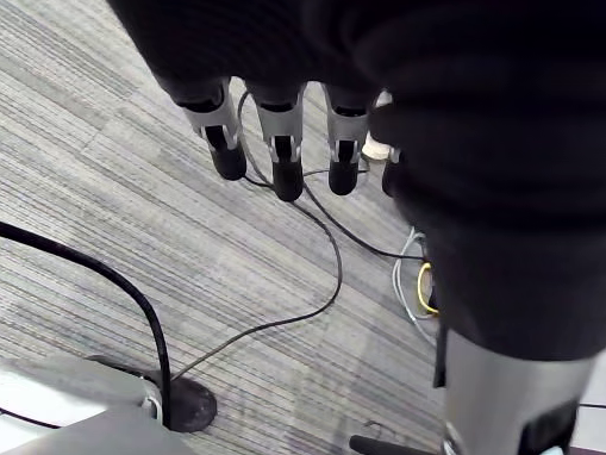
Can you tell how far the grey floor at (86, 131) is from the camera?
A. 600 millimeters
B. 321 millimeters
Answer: A
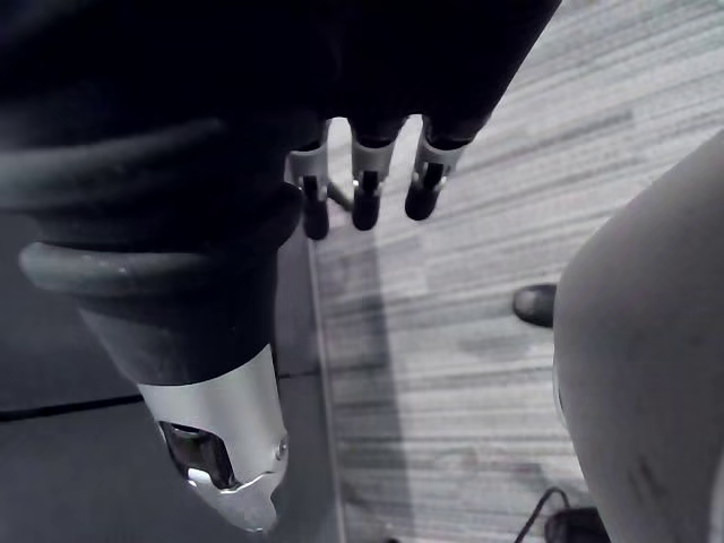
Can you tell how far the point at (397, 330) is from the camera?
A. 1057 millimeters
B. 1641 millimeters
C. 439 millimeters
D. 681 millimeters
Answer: D
